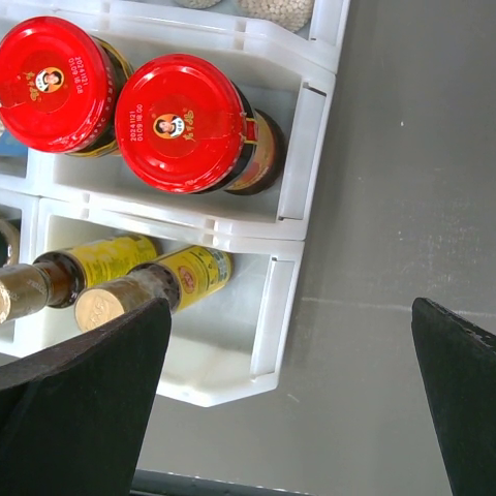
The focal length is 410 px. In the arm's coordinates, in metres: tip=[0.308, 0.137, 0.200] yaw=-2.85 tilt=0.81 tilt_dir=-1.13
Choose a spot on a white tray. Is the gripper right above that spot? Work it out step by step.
White tray: pixel (278, 80)
Spot straight below the gripper: (327, 259)
Gap right in the picture ≈ -0.033 m
Gap up in the picture ≈ 0.130 m
Picture right, in the arm's axes = (cos(yaw), sin(yaw)) = (cos(-2.85), sin(-2.85)) = (-0.958, -0.287)
Picture up, in the arm's axes = (-sin(yaw), cos(yaw)) = (0.287, -0.958)
Move = gap right × picture right + gap up × picture up = -0.033 × (-0.958, -0.287) + 0.130 × (0.287, -0.958) = (0.069, -0.115) m
Target = tip + move = (0.308, 0.137) + (0.069, -0.115) = (0.377, 0.022) m
Distance to move = √(0.069² + (-0.115)²) = 0.134 m
Lined up (within 0.02 m)? 0.134 ≥ 0.02, so no
